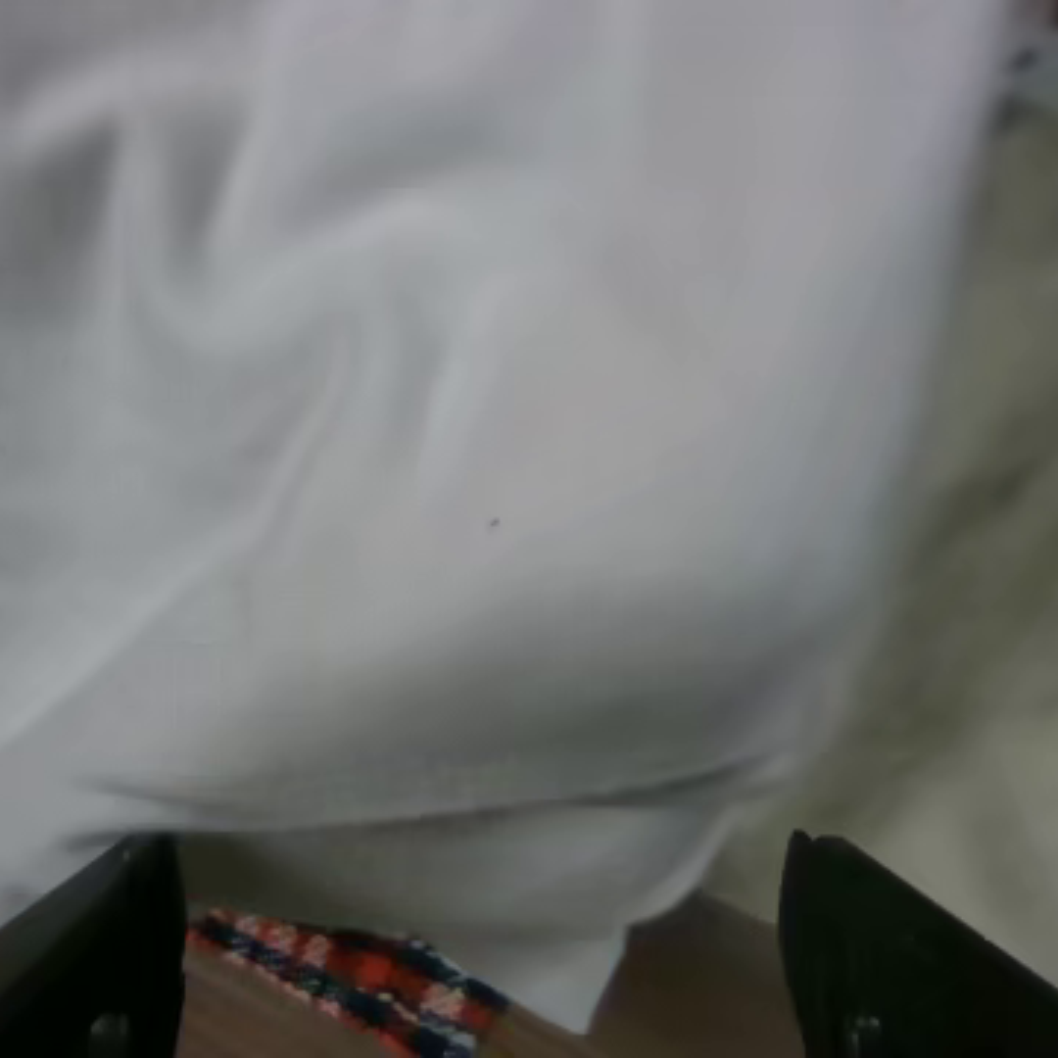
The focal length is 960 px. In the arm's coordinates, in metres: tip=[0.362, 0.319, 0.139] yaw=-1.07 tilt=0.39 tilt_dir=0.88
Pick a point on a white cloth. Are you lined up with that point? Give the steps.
White cloth: pixel (263, 368)
Spot straight below the gripper: (532, 800)
Gap right in the image ≈ -0.039 m
Gap up in the image ≈ 0.053 m
Image right, in the arm's axes = (cos(yaw), sin(yaw)) = (cos(-1.07), sin(-1.07)) = (0.480, -0.877)
Image up, in the arm's axes = (-sin(yaw), cos(yaw)) = (0.877, 0.480)
Move = gap right · image right + gap up · image up = -0.039 · (0.480, -0.877) + 0.053 · (0.877, 0.480) = (0.028, 0.060) m
New position = tip + move = (0.362, 0.319) + (0.028, 0.060) = (0.390, 0.379) m
Distance to move = √(0.028² + 0.060²) = 0.066 m
Lined up (within 0.02 m)? 0.066 ≥ 0.02, so no
